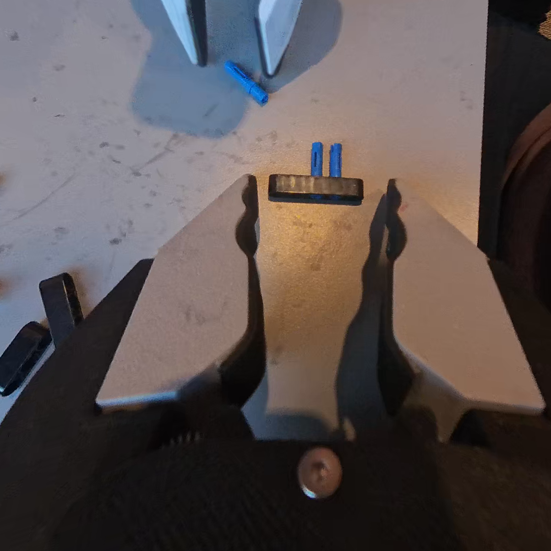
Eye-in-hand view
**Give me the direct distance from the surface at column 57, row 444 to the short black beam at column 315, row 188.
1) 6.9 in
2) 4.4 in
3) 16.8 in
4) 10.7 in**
2

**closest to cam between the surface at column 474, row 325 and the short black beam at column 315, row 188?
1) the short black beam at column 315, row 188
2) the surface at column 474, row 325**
2

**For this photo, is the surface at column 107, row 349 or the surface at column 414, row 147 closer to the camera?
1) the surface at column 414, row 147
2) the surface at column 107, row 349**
2

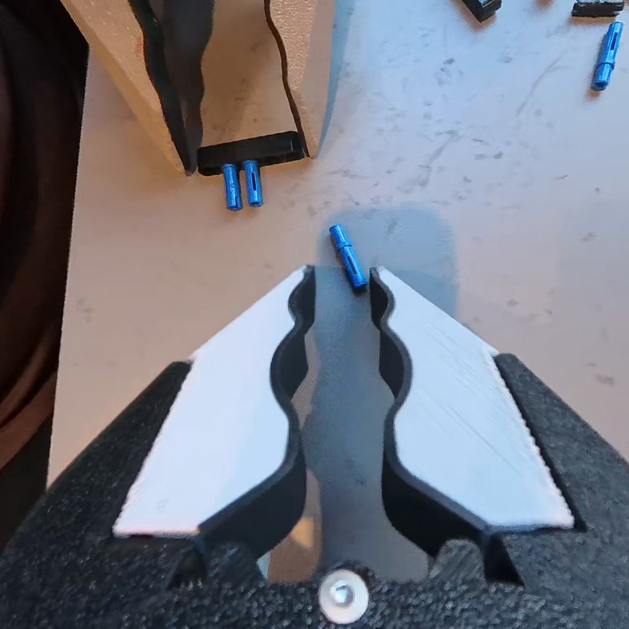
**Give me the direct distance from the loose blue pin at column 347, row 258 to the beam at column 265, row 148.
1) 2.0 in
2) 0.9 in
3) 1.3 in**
1

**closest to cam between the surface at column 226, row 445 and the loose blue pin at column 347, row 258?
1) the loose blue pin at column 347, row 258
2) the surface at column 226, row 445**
2

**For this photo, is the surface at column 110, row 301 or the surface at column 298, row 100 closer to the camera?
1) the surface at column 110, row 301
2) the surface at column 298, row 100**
2

